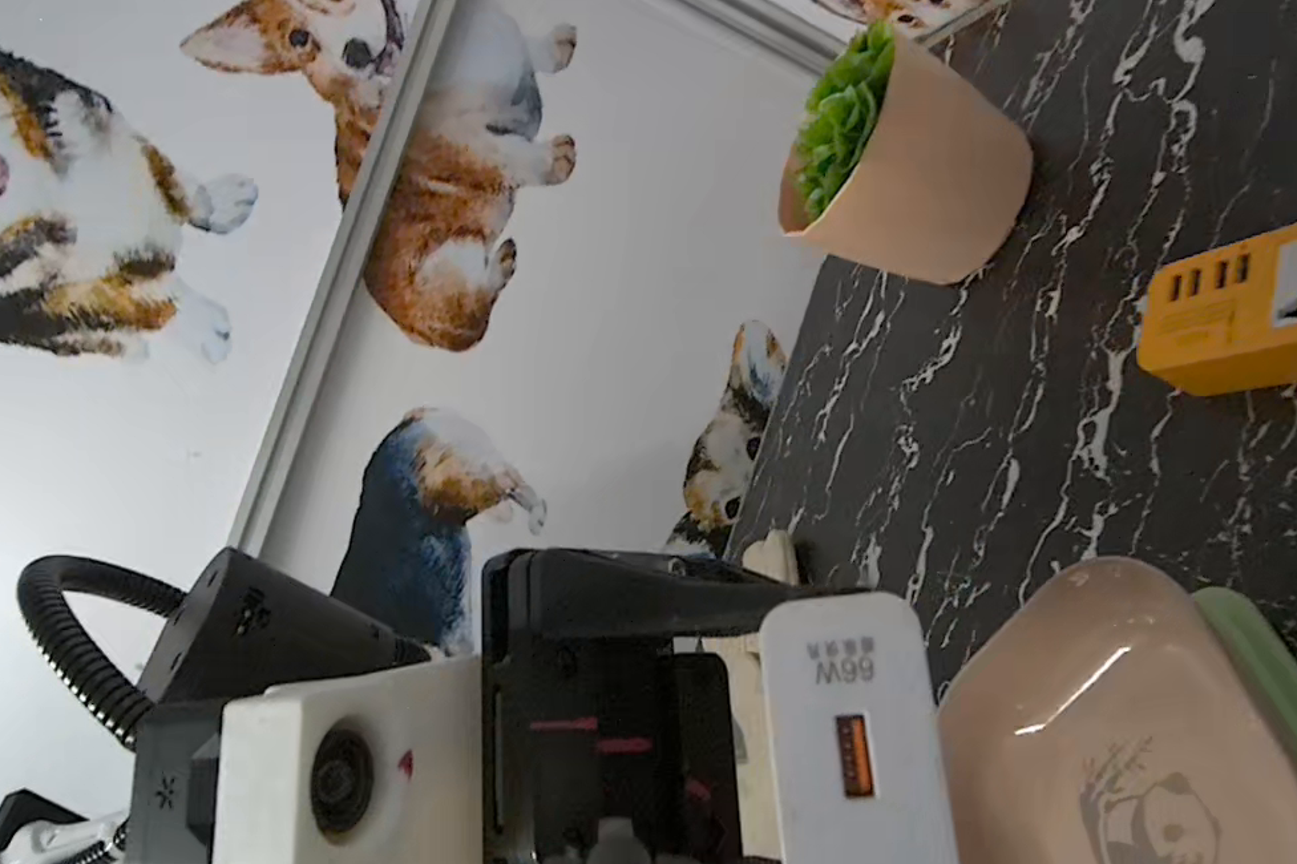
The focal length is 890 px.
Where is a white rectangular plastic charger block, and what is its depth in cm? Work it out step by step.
Pixel: (847, 665)
Edge pixels: (775, 773), (940, 756)
Span in the image = √((940 - 775)² + (773 - 756)²) = 166 px
Actual span ≈ 2.8 cm
Depth = focal length · actual span / span in the image = 890 · 2.8 / 166 = 15.0 cm
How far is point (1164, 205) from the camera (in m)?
0.458
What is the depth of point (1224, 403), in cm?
38.8
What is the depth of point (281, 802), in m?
0.151
